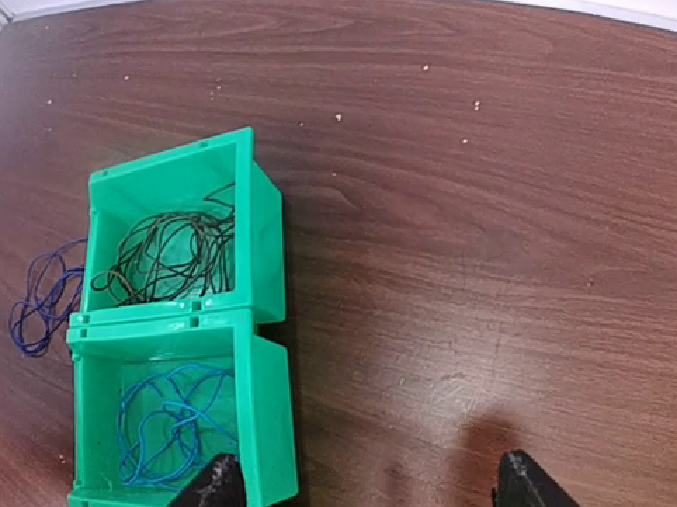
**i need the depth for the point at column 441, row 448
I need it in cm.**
27.6

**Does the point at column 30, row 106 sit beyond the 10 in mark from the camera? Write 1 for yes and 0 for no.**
1

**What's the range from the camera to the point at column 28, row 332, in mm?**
399

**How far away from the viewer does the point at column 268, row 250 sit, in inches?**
12.1

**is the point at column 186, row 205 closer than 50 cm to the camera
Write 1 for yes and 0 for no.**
1

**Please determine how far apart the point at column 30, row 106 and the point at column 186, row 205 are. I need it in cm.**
38.3

